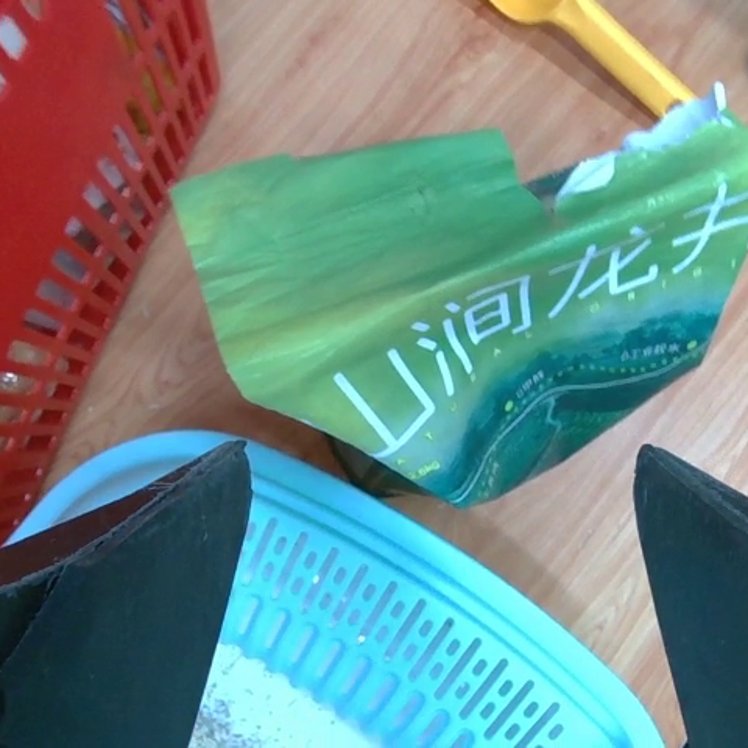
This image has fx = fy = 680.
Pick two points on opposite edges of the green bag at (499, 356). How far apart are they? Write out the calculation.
True span ~ 15.2 cm
Edge pixels: (467, 134), (518, 483)
Span in the image = sqrt((518 - 467)**2 + (483 - 134)**2) = 353 px
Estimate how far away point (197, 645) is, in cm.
11.7
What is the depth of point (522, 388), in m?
0.281
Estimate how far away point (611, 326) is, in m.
0.268
